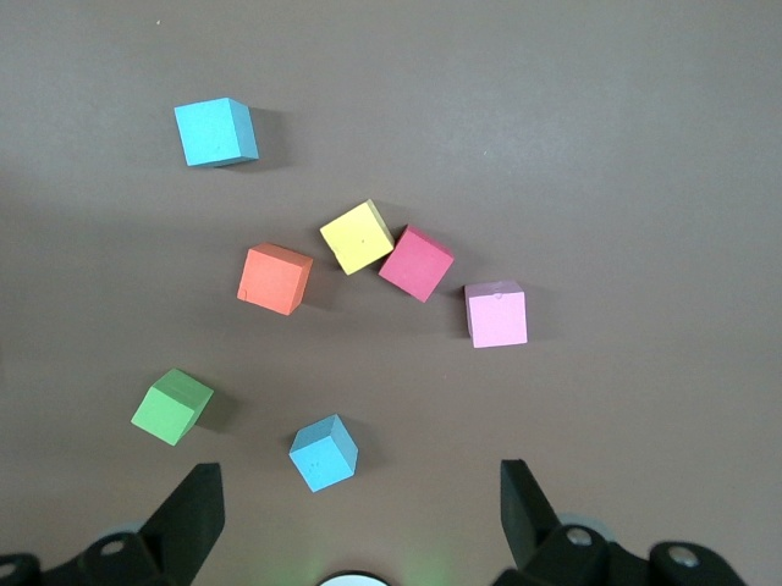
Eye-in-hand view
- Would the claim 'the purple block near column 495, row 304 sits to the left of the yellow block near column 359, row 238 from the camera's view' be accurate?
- No.
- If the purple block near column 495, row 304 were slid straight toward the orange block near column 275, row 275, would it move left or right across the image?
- Left.
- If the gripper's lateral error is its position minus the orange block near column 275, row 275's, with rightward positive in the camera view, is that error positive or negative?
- Positive.
